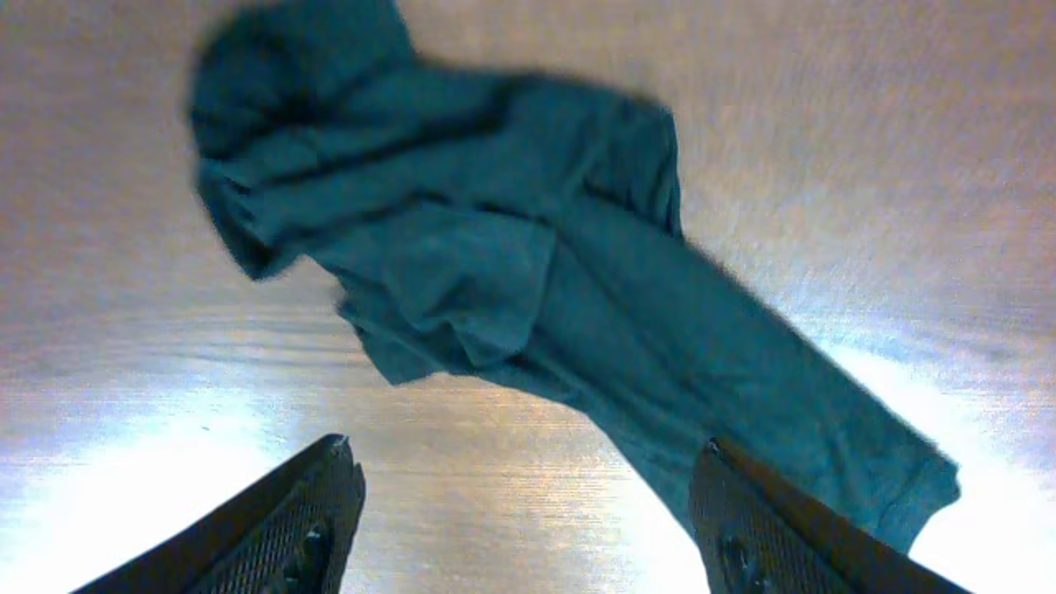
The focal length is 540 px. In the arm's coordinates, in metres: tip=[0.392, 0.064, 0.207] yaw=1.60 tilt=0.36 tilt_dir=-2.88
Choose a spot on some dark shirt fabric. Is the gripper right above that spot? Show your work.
Dark shirt fabric: at (471, 188)
Going straight down, the gripper lands at: (557, 332)
Gap right in the image ≈ -0.043 m
Gap up in the image ≈ 0.074 m
Image right, in the arm's axes = (cos(yaw), sin(yaw)) = (cos(1.60), sin(1.60)) = (-0.029, 1.000)
Image up, in the arm's axes = (-sin(yaw), cos(yaw)) = (-1.000, -0.029)
Move = gap right × image right + gap up × image up = -0.043 × (-0.029, 1.000) + 0.074 × (-1.000, -0.029) = (-0.073, -0.045) m
New position = tip + move = (0.392, 0.064) + (-0.073, -0.045) = (0.319, 0.019) m
Length of the move = √((-0.073)² + (-0.045)²) = 0.086 m
Lined up (within 0.02 m)? 0.086 ≥ 0.02, so no
